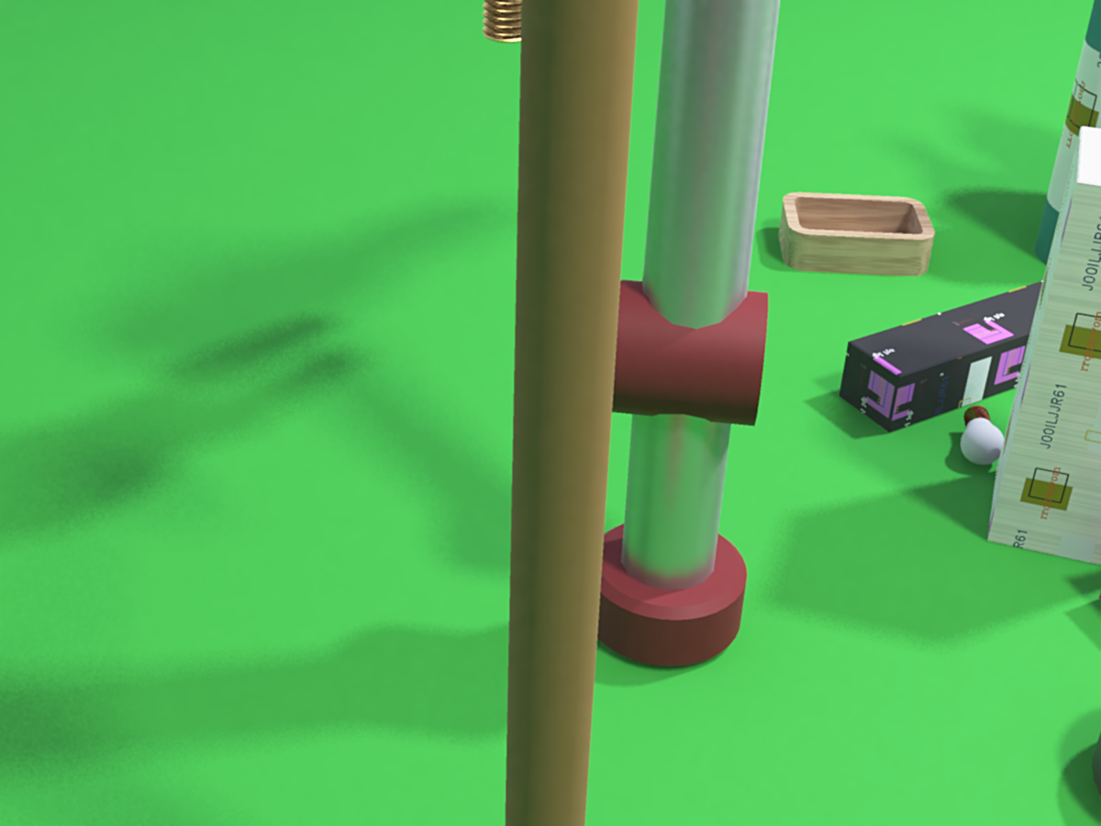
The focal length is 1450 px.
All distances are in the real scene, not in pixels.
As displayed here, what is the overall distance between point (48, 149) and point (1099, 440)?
79.4cm

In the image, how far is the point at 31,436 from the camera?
78.3 centimetres

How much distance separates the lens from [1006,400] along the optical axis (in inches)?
33.22

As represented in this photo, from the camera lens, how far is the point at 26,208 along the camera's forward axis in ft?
3.327

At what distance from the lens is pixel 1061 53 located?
1.355 metres

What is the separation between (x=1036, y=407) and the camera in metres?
0.684

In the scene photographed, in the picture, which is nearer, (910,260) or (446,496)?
(446,496)

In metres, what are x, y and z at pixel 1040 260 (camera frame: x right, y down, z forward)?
(0.337, -0.105, 0.995)

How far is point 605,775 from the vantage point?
1.947 feet

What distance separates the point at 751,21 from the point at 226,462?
384mm

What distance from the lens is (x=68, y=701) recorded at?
0.619 meters

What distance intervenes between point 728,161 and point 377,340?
0.379m

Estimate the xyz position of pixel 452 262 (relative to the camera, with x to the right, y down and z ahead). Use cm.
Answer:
(-6.5, -10.1, 96.7)

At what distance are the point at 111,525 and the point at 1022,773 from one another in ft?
1.447

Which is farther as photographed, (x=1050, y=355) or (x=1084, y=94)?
(x=1084, y=94)

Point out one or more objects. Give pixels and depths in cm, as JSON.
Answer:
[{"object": "box", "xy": [940, 360], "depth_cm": 80.5}]

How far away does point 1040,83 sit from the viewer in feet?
4.218

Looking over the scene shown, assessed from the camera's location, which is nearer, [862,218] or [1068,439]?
[1068,439]
